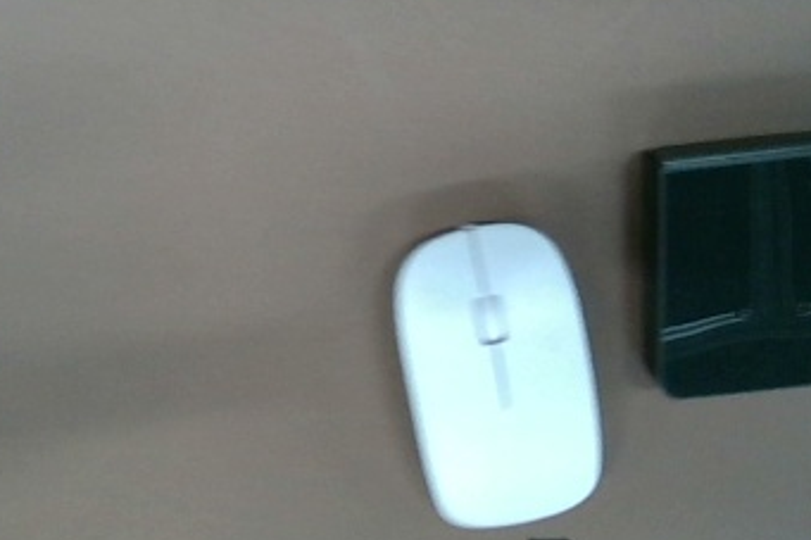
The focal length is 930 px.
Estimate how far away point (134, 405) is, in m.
0.32
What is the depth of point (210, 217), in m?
0.30
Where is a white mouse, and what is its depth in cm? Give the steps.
Position in the image: (488, 308)
Endpoints: (406, 390), (589, 357)
Size in pixels = sqrt((589 - 406)**2 + (390 - 357)**2) = 186 px
Real size ~ 5.9 cm
Distance = focal length * real size / size in pixels = 930 * 5.9 / 186 = 29.5 cm
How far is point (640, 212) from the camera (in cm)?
30.1
